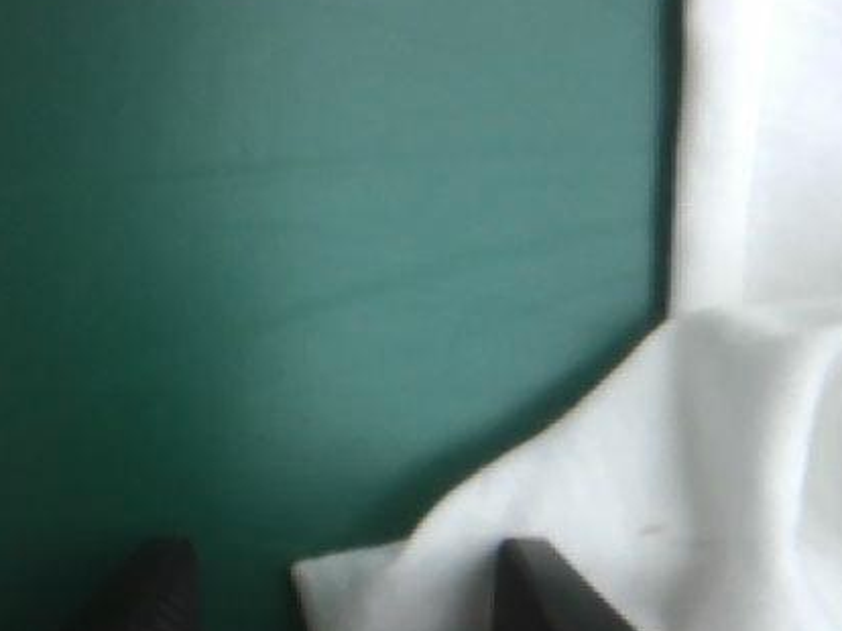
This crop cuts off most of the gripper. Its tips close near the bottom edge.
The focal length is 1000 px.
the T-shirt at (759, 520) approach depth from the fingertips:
0.015 metres
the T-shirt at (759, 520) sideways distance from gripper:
right by 0.053 metres
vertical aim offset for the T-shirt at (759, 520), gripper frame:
up by 0.003 metres
